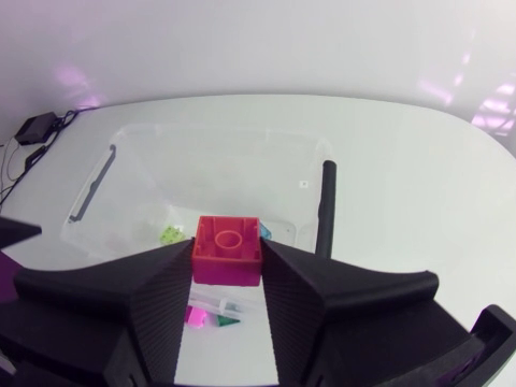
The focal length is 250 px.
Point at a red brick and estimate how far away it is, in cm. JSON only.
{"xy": [226, 249], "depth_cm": 10.2}
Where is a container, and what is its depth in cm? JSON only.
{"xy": [217, 151], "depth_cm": 30.0}
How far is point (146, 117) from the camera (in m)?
0.624
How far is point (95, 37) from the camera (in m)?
0.504
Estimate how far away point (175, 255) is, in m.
0.078
